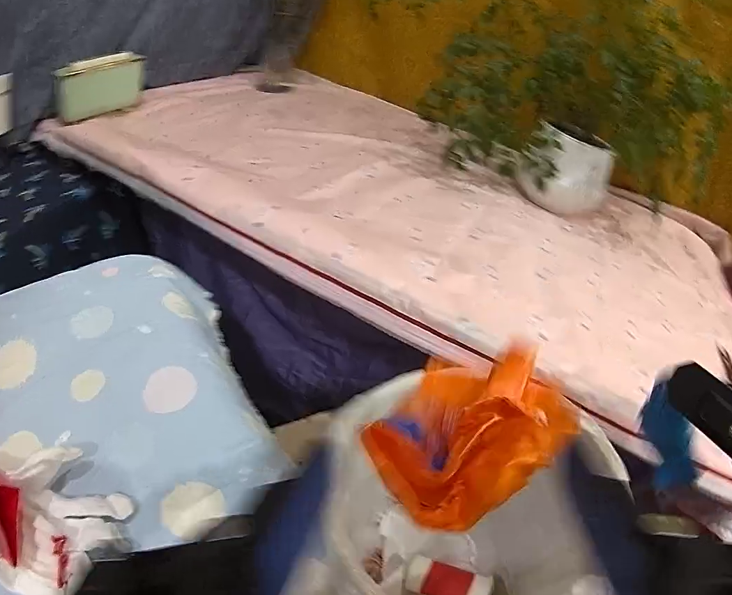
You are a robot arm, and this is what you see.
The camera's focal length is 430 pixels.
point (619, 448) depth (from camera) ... 0.332 meters.
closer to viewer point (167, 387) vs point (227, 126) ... Point (167, 387).
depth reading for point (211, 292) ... 0.784 meters.
